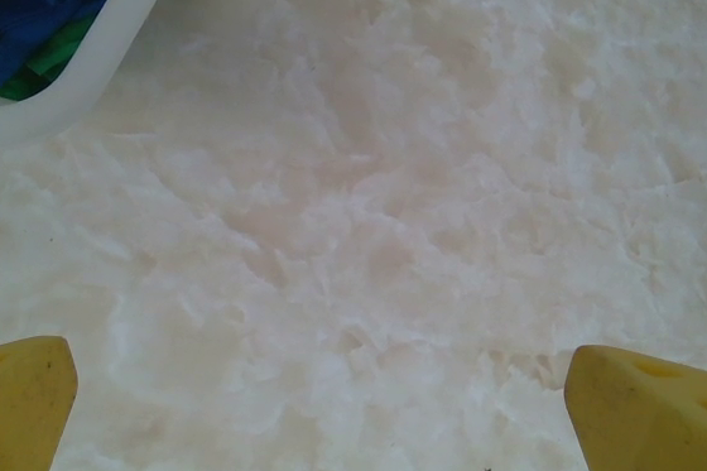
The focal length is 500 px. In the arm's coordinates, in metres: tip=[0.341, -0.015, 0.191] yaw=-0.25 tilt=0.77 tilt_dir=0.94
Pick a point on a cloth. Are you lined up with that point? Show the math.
Cloth: pixel (13, 8)
Where the gripper would land if lowered straight down: (204, 329)
Error right in the picture ≈ -0.097 m
Error up in the picture ≈ 0.136 m
Picture right, in the arm's axes = (cos(yaw), sin(yaw)) = (cos(-0.25), sin(-0.25)) = (0.969, -0.247)
Picture up, in the arm's axes = (-sin(yaw), cos(yaw)) = (0.247, 0.969)
Move = error right × picture right + error up × picture up = -0.097 × (0.969, -0.247) + 0.136 × (0.247, 0.969) = (-0.060, 0.156) m
Goal = tip + move = (0.341, -0.015) + (-0.060, 0.156) = (0.281, 0.141) m
Length of the move = √((-0.060)² + 0.156²) = 0.167 m
Lined up (within 0.02 m)? 0.167 ≥ 0.02, so no
